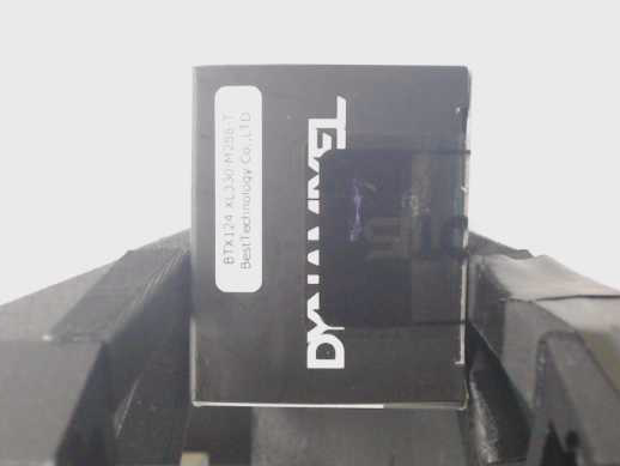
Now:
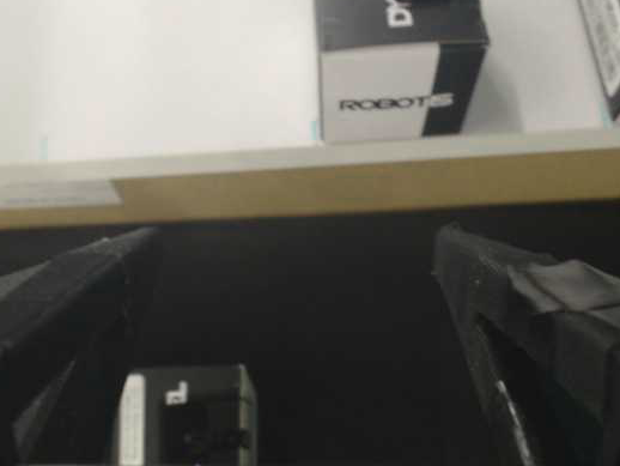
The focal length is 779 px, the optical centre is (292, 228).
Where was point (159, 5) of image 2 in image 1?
[29, 73]
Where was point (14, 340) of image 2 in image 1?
on the gripper
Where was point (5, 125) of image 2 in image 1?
out of view
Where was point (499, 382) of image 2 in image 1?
on the gripper
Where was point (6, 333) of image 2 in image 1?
on the gripper
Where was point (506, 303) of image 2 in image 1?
on the gripper
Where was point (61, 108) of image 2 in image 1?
out of view
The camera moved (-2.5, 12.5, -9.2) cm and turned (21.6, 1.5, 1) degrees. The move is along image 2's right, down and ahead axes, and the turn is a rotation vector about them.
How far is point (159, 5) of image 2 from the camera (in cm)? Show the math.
In image 1: (29, 73)
Lens distortion: small
Without the rotation = (29, 73) rotated by (-21.6, -1.5, -1) degrees = (6, 375)
Parallax in y = 375 - 5 = 370 px
Pixels from centre = 375 - 228 = 147 px
Depth = (focal length × move down - pixels from centre × move ahead) / parallax = (779 × 12.5 - 147 × (-9.2)) / 370 = (9737.5 - (-1352.4)) / 370 = 11089.9 / 370 = 30.0 cm
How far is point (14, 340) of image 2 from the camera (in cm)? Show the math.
In image 1: it moves with the camera, so can't triangulate
Estimated depth ≈ 8.9 cm
